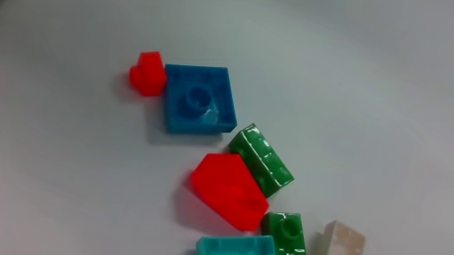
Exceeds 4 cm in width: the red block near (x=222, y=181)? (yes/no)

No.

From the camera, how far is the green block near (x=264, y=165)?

Approx. 21.9 cm.

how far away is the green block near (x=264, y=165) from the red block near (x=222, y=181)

Approx. 2.3 cm.

